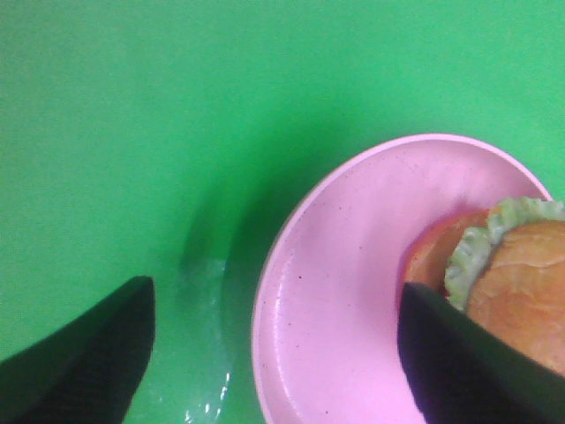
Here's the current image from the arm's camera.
I'm wondering how far the burger near x=516, y=283 is from the pink plate near x=344, y=292. (Unit: cm)
8.3
For this photo, is the pink plate near x=344, y=292 or the burger near x=516, y=283 closer to the camera?
burger
Depth estimate for pixel x=96, y=190, please. (Unit: cm)
20.9
